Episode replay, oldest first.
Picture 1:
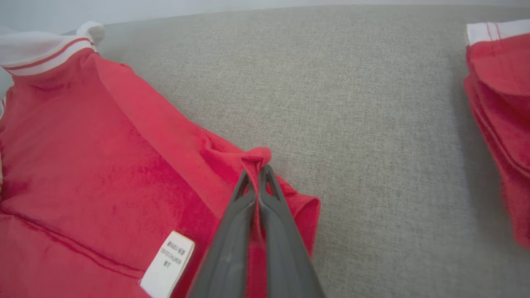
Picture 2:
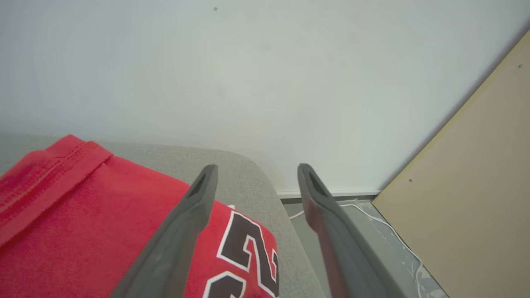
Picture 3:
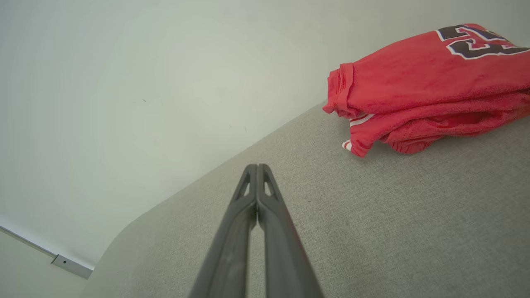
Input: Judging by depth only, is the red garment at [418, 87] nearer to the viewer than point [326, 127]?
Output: Yes
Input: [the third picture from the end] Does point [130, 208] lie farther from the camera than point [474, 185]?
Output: Yes
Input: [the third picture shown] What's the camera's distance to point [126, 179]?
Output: 0.692 meters
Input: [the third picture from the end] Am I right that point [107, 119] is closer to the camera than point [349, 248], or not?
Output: No
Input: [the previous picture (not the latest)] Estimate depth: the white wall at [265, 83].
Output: 0.390 meters
